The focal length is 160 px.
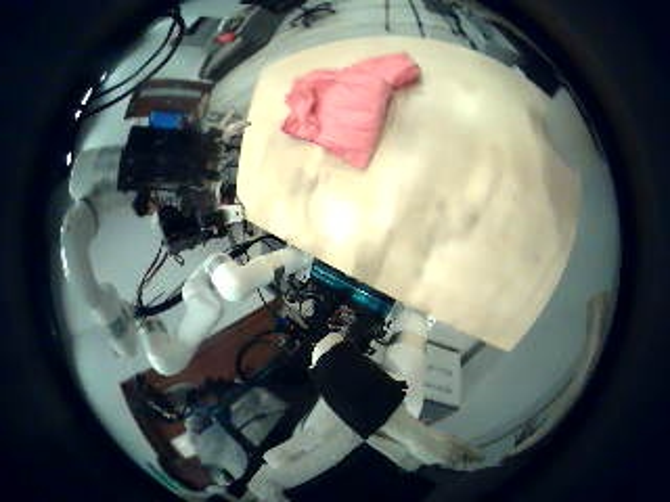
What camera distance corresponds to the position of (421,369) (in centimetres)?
22.4

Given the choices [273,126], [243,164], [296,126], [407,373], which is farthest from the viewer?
[243,164]

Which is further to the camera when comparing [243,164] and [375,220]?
[243,164]

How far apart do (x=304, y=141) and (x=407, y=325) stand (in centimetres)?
59.3

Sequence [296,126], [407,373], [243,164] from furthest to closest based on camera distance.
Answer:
[243,164], [296,126], [407,373]

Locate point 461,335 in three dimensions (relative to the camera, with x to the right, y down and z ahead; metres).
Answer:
(1.010, 0.683, 0.878)

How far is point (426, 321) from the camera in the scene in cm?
35.7

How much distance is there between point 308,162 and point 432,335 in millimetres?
1435

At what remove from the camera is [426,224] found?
0.322 m

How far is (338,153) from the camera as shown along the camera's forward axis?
35.5 centimetres

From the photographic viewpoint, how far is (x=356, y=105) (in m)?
0.265

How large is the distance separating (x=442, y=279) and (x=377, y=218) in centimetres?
21.8

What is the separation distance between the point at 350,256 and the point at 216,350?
63.09 inches

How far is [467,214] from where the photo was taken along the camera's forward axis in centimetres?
26.5

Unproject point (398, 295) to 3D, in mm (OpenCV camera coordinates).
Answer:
(184, 132, 395)

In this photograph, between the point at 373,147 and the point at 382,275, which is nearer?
the point at 373,147

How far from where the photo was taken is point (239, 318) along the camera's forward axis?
1.447m

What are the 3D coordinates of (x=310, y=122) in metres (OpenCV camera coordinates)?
(-0.050, -0.324, 0.341)

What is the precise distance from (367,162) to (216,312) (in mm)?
529

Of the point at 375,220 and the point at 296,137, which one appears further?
the point at 296,137

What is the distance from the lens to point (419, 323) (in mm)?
339

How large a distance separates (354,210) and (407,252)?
0.169 metres

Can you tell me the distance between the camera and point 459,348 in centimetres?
90.0
